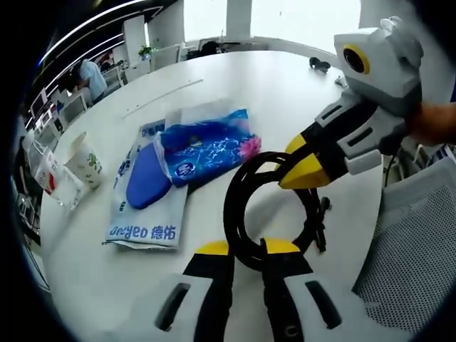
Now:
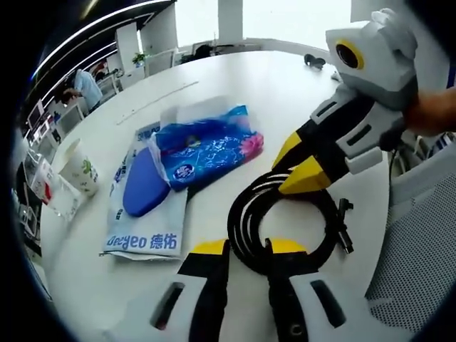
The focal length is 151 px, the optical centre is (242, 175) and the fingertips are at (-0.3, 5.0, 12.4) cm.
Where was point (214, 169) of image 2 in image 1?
[213, 169]
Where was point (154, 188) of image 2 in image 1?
[157, 183]
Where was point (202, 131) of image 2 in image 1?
[204, 132]
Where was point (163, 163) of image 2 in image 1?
[166, 160]
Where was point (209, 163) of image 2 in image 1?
[208, 163]
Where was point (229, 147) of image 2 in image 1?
[228, 149]
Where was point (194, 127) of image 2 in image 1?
[197, 128]
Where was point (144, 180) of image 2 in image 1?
[148, 175]
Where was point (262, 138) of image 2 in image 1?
[260, 141]
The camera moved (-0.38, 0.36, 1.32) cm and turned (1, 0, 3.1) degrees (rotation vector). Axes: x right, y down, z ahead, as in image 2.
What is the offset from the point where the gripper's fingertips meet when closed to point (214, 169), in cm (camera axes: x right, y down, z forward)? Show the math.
Match in image 1: (213, 169)
Lens distortion: small
With the camera's turn undone = (213, 169) rotated by (-1, 0, -3.1) degrees = (213, 173)
Shift in y = 173 − 169 = 4 px, too small to triangulate
Depth by eye ≈ 16.7 cm
Right of the camera = (x − centre x) × depth / focal length = (214 − 242) × 16.7 / 151 = -3.1 cm
Down from the camera = (y − centre y) × depth / focal length = (169 − 175) × 16.7 / 151 = -0.7 cm
From the fingertips = (right, down, depth) − fingertips = (-3.1, -0.7, 16.7) − (-0.3, 5.0, 12.4) = (-2.8, -5.7, 4.3) cm
Between the fingers? no
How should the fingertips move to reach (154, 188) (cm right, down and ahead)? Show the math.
Match in image 1: (157, 183)
Lens distortion: too large to triangulate
Depth by eye ≈ 15.3 cm
Right of the camera ≈ -10.1 cm
Down from the camera ≈ 1.5 cm
From the fingertips = (right, down, depth) − fingertips = (-10.1, 1.5, 15.3) − (-0.3, 5.0, 12.4) = (-9.8, -3.5, 2.9) cm
Between the fingers? no
